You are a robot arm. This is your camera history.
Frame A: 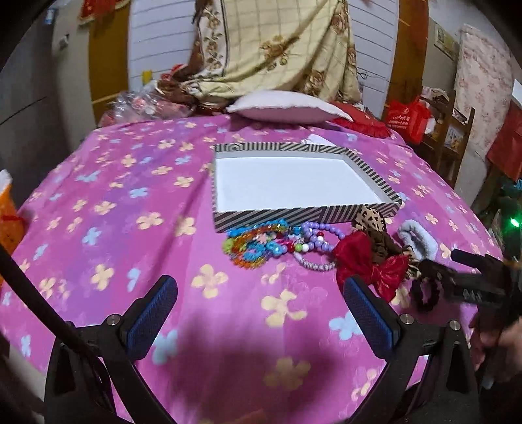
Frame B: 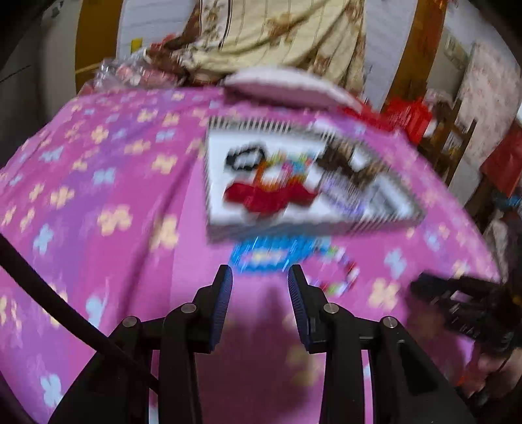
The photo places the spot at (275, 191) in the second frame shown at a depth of 21.9 cm.
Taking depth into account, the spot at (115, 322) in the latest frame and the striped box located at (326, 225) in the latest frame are 19.9 cm apart.
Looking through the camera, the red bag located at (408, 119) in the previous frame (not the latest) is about 93.3 cm away.
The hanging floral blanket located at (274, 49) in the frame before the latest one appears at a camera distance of 75.0 cm.
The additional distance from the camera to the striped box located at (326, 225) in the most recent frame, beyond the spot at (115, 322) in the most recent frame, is 8.1 cm.
